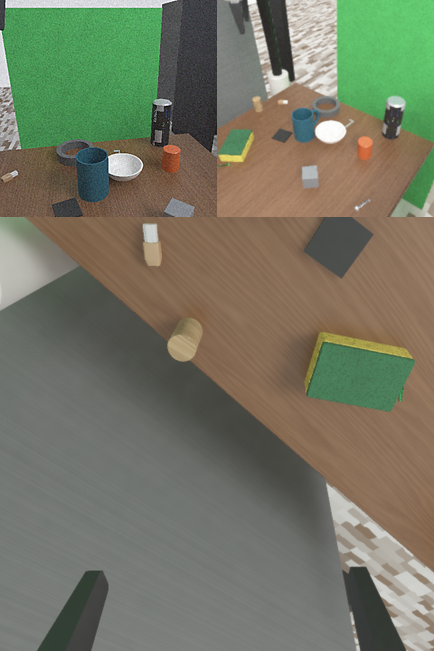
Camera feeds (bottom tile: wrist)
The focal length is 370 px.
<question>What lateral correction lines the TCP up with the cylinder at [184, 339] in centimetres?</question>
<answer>5.7cm to the left.</answer>
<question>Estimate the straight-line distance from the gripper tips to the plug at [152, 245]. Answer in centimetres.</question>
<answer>33.5cm.</answer>
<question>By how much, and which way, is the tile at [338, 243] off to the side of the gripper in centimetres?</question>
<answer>9.5cm to the right.</answer>
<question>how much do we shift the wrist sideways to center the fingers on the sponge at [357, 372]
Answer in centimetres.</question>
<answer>12.6cm to the right.</answer>
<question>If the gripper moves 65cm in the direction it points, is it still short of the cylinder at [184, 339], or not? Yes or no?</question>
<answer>No.</answer>
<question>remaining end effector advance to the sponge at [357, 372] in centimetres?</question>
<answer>29.1cm.</answer>
